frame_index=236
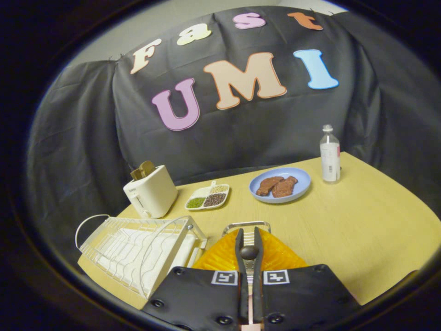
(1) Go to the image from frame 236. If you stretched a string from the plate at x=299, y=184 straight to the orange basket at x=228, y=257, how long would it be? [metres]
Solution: 0.395 m
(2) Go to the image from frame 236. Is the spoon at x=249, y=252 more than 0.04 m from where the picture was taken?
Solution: yes
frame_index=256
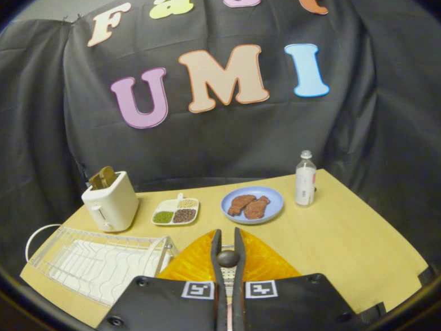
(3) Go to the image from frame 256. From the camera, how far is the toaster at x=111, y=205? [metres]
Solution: 0.481 m
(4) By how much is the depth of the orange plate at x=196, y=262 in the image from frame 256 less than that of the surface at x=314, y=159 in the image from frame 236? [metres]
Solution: 0.445 m
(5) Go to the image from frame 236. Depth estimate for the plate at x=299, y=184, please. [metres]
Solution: 0.405 m
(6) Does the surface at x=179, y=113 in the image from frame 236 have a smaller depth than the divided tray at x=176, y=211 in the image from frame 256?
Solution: no
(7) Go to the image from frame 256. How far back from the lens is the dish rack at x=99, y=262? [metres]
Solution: 0.361 m
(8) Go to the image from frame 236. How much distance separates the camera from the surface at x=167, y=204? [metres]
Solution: 0.528 m
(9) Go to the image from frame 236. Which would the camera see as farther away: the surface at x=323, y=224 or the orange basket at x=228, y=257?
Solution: the surface at x=323, y=224
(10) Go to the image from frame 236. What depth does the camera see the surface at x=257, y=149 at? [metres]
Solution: 0.729 m
